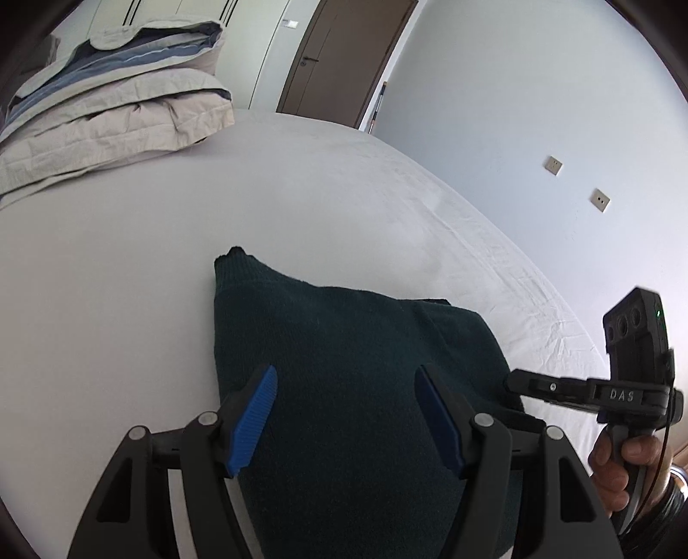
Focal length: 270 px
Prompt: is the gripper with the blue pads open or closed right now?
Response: it's open

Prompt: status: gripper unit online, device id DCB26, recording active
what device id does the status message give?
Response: the device id is DCB26.

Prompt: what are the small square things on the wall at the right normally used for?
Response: they look like wall outlets, which are used for plugging in electrical devices.

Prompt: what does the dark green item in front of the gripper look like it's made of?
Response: knitted fabric

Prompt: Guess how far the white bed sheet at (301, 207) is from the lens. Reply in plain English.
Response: From the lens, the white bed sheet at (301, 207) is about 0.360 m away.

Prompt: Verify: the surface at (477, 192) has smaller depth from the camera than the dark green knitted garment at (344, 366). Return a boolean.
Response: False

